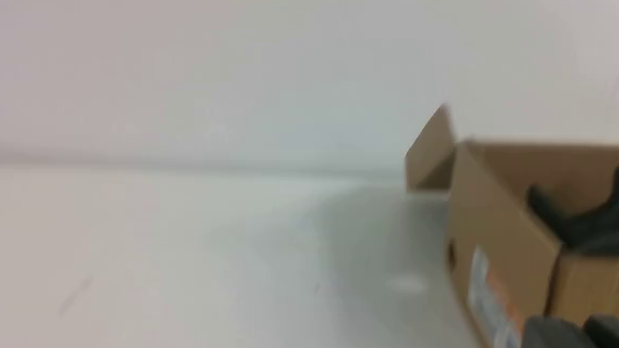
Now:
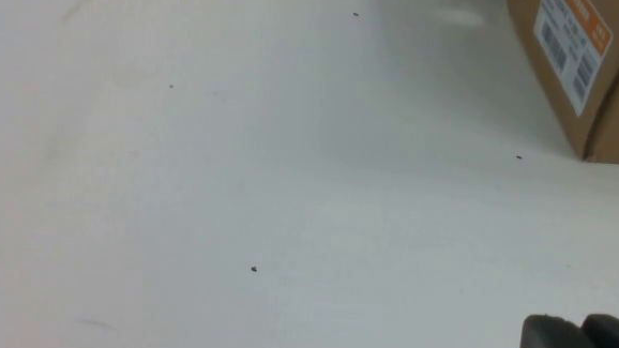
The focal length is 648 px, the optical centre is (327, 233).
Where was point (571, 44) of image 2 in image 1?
[498, 320]
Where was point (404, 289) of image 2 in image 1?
out of view
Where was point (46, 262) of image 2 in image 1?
out of view
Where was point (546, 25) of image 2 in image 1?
[478, 298]
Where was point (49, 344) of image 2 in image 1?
out of view
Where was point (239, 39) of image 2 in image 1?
[217, 322]
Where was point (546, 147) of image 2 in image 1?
out of view
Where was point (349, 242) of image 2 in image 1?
out of view
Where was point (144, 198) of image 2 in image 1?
out of view
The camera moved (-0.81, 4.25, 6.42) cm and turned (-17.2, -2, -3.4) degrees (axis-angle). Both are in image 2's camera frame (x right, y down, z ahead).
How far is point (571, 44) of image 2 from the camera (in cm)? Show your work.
Same point in image 1: (498, 320)
Lens distortion: small
With the camera's turn undone = (498, 320) rotated by (17.2, 2, 3.4) degrees = (523, 135)
Disparity in y = 135 - 44 = 91 px
Pixels from centre = 135 - 233 = -98 px
Depth = (focal length · move down - pixels from centre · move ahead) / disparity = (648 · 4.25 - (-98) · 6.42) / 91 = (2754 - (-629.16)) / 91 = 3383.16 / 91 = 37.2 cm
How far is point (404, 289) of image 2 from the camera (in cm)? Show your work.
Same point in image 1: out of view, so can't triangulate
Depth by eye ≈ 28.2 cm
